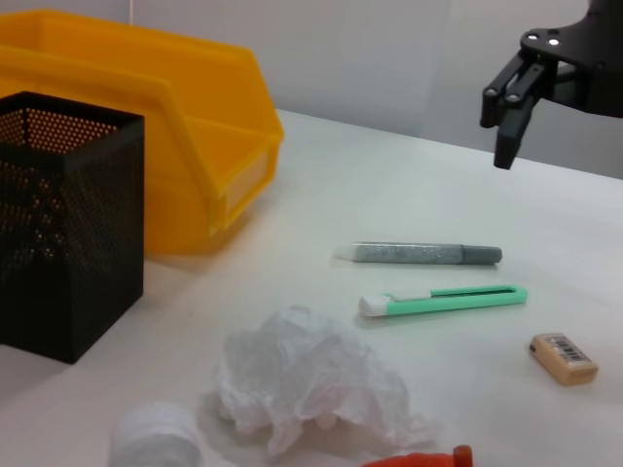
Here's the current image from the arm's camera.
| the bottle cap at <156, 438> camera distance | 206 mm |
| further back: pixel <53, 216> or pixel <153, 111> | pixel <153, 111> |
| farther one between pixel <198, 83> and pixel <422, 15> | pixel <422, 15> |
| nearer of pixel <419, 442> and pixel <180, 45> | pixel <419, 442> |
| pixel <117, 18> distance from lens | 757 mm |
